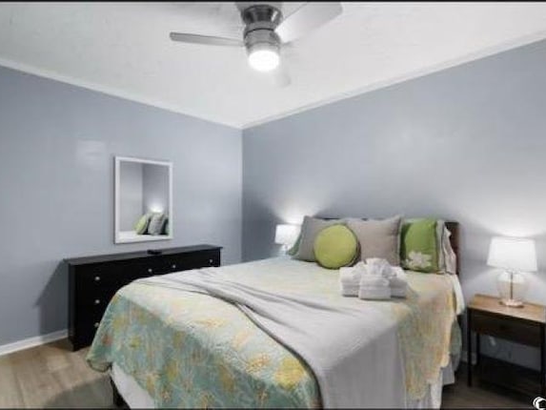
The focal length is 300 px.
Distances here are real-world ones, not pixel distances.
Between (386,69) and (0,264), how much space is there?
11.5 ft

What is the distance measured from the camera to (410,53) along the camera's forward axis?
213 cm

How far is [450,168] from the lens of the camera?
6.86 feet

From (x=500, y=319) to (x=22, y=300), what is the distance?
3.60 meters

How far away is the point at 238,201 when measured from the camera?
14.2 feet

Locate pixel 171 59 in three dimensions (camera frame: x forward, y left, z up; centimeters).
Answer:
(235, 78, 112)

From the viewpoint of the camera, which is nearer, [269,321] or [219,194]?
[269,321]

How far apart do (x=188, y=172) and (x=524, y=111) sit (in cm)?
328

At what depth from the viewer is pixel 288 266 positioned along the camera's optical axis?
8.37 ft

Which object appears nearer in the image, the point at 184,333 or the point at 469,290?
the point at 184,333

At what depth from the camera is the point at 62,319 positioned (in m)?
2.80

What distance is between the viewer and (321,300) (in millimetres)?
1350

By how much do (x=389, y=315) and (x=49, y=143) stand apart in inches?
121

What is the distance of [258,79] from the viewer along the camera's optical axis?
66.9 inches

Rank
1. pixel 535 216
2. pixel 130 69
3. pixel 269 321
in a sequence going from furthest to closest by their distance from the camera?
pixel 130 69
pixel 535 216
pixel 269 321

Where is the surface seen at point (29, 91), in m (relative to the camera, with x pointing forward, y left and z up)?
(2.64, 2.08, 0.97)

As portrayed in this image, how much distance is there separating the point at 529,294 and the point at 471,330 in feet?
2.78

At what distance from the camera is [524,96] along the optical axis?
1.79 metres

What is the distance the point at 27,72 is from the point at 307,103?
8.35ft

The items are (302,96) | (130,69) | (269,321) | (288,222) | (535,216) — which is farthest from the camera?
(288,222)

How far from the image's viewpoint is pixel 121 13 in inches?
29.6

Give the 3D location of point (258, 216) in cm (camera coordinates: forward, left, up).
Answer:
(412, 19, -16)
